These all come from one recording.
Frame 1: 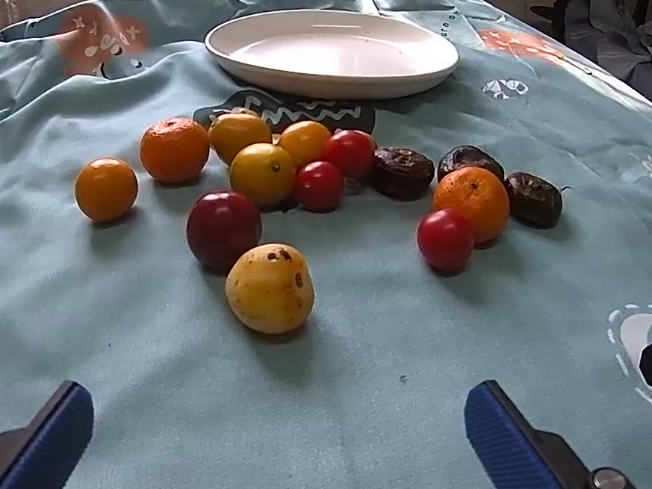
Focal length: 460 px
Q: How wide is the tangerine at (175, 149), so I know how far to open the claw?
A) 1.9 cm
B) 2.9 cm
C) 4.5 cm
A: C
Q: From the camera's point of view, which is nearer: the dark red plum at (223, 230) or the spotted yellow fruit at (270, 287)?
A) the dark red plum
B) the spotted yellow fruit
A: B
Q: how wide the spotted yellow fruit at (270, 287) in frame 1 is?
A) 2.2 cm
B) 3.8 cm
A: B
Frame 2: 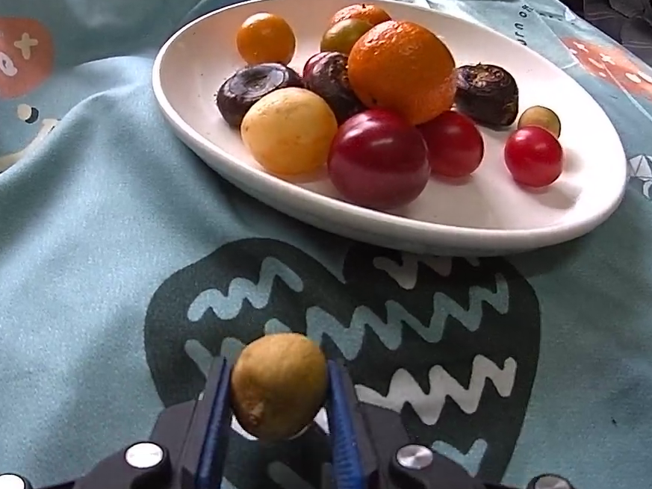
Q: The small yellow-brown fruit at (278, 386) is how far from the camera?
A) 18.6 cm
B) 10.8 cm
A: B
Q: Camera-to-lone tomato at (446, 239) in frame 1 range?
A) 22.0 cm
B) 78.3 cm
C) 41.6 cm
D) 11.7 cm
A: A
